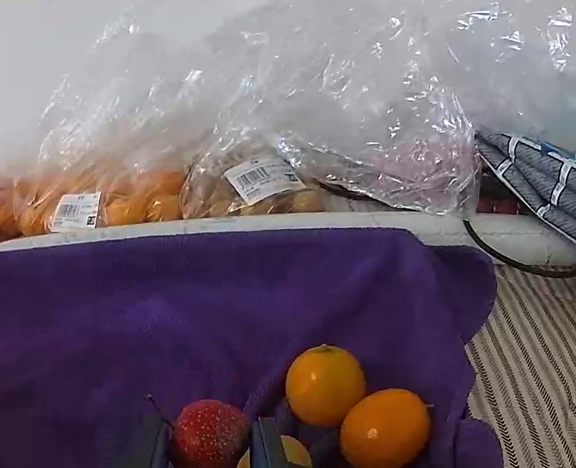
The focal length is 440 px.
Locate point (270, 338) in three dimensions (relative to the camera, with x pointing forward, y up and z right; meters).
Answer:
(0.216, -0.052, -0.008)

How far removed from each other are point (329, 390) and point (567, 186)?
208 mm

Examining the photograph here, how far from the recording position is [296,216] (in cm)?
28.8

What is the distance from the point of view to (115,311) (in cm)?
24.7

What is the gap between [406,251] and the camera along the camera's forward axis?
0.774 ft

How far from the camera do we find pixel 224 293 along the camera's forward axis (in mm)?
251

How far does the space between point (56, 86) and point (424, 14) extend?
333 millimetres

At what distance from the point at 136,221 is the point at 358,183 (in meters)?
0.163

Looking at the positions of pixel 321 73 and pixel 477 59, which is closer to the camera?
pixel 477 59

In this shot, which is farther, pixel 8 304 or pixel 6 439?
pixel 8 304

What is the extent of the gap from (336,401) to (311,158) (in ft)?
0.573

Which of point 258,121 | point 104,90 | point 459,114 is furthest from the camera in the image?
point 104,90

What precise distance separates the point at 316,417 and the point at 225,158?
217 millimetres

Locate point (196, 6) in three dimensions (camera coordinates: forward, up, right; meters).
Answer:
(0.358, 0.211, -0.071)

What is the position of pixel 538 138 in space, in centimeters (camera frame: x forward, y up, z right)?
(26.0, 7.1, 17.1)

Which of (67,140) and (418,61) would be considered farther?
(67,140)

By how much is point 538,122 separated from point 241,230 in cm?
19.9

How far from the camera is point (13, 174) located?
0.403 metres

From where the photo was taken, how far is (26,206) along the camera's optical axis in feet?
1.193

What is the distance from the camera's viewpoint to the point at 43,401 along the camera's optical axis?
0.188 metres

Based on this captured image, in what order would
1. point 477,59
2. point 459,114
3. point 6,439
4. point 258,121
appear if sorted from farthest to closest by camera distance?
point 258,121 → point 459,114 → point 477,59 → point 6,439

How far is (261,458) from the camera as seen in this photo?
91 mm

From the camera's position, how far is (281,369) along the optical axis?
19.3 cm
